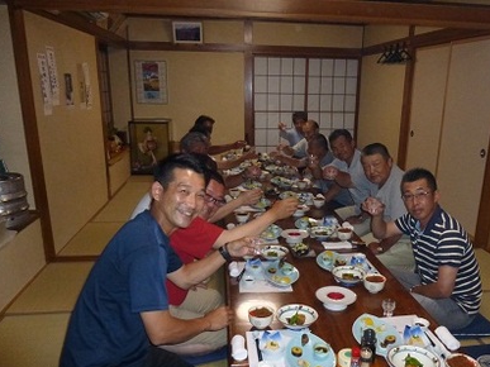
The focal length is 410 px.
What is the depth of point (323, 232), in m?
2.842
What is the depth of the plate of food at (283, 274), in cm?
225.0
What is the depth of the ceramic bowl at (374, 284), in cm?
212.5
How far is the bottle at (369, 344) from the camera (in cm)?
155.9
